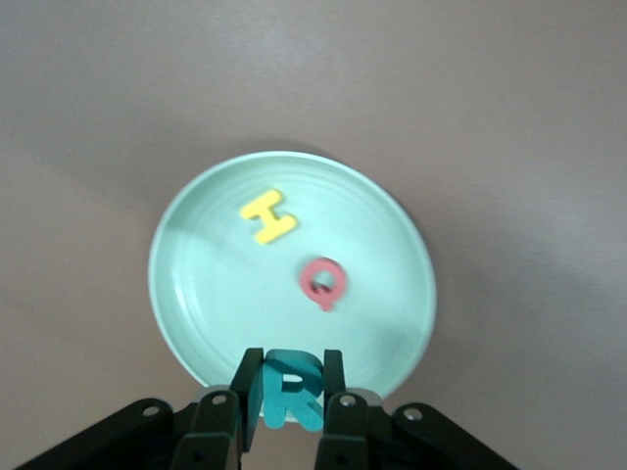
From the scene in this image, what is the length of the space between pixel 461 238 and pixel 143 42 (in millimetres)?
257

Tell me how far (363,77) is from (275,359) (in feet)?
0.606

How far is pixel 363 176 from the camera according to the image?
23.6 centimetres

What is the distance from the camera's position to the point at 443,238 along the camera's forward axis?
10.35 inches

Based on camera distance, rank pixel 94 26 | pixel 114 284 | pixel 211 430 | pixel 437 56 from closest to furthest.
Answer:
pixel 211 430 < pixel 437 56 < pixel 94 26 < pixel 114 284

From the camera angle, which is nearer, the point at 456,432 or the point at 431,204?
the point at 456,432

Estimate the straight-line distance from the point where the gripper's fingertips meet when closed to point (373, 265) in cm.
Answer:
12.3

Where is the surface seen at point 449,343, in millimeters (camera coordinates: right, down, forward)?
(99, 77, 281)

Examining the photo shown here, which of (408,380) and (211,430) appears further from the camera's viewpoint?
(408,380)

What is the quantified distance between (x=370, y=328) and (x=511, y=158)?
150 millimetres

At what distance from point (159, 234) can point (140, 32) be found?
13.8 centimetres

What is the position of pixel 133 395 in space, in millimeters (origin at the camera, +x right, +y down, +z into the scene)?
(-163, 139, 337)

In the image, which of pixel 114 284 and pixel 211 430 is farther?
pixel 114 284

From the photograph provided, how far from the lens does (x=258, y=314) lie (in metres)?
0.292

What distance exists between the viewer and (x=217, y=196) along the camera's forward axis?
10.46 inches

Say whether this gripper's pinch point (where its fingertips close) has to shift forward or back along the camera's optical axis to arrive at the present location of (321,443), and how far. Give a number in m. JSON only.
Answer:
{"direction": "back", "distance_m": 0.073}

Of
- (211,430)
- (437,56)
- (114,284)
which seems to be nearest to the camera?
(211,430)

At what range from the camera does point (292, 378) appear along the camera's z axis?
0.512 ft

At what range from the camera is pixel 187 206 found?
0.862ft

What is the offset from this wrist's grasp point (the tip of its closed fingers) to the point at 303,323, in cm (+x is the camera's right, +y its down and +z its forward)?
(0.0, 0.2, 12.4)

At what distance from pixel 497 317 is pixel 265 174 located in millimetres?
193

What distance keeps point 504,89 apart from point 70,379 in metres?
0.420

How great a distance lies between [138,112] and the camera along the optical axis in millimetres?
271

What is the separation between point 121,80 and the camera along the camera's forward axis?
0.267 meters

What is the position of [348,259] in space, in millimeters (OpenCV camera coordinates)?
(23, 15, 271)

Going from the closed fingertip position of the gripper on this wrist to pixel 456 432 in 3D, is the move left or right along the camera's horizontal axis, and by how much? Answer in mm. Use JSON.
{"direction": "right", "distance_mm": 48}

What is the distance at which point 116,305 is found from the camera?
1.035ft
